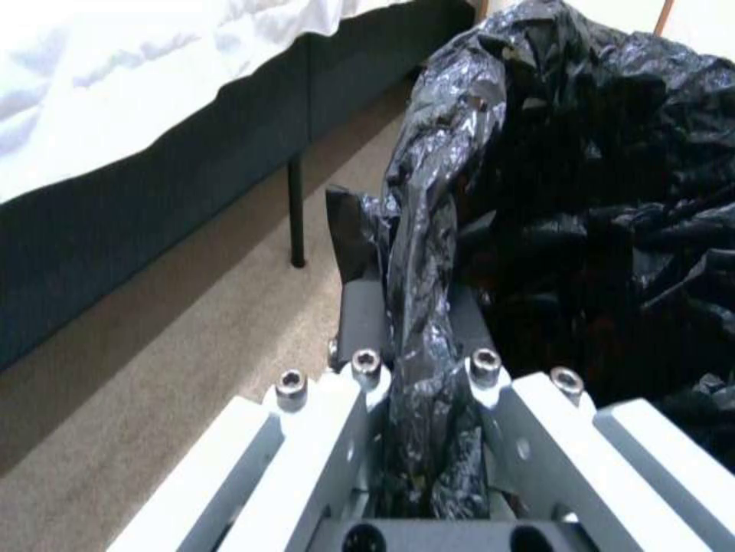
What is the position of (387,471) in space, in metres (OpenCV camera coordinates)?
(0.006, 0.039, 0.099)

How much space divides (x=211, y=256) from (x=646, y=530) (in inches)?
27.72

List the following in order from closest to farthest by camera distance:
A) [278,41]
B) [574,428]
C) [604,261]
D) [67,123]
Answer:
1. [574,428]
2. [604,261]
3. [67,123]
4. [278,41]

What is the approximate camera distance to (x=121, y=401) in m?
0.485

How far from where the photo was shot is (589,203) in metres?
0.177

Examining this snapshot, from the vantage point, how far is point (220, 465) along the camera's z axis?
3.05 inches

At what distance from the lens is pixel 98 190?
1.005 feet

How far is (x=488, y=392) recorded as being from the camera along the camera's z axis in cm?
9.8

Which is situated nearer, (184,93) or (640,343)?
(640,343)

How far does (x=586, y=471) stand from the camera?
0.228ft

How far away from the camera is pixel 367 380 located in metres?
0.101

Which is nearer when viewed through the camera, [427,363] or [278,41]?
[427,363]

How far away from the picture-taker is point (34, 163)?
0.229m

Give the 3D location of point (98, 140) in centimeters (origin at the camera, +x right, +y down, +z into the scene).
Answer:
(-18.0, -6.8, 24.9)

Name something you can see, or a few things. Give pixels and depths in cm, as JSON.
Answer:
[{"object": "black liner", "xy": [422, 254], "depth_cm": 10.4}]

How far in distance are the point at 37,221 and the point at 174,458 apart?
265 millimetres

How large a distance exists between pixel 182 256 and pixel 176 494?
669 millimetres

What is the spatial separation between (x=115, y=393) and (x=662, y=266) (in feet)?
1.903
